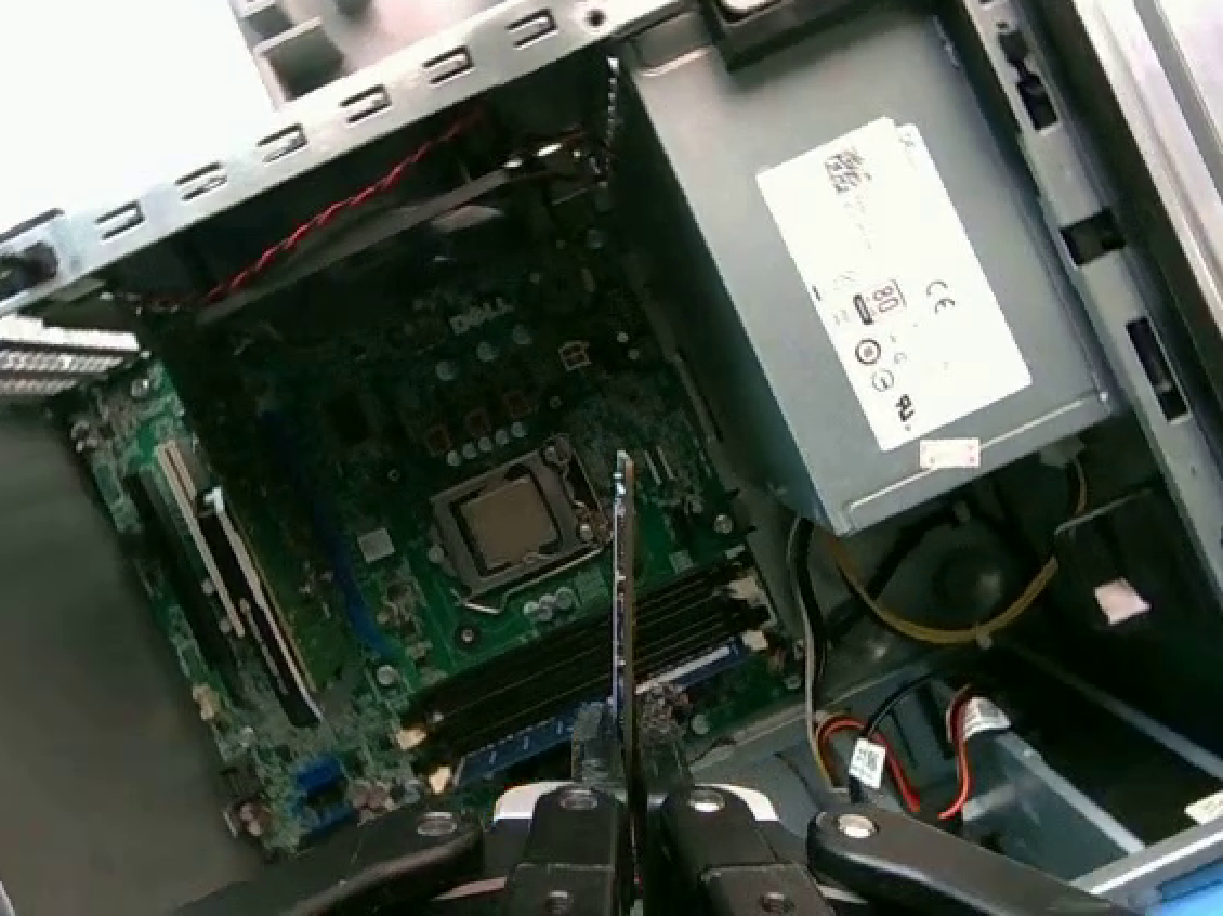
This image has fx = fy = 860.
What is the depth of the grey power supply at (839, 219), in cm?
22.1
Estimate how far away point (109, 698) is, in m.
0.321
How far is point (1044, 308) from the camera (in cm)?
21.8
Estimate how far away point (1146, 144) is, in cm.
20.4
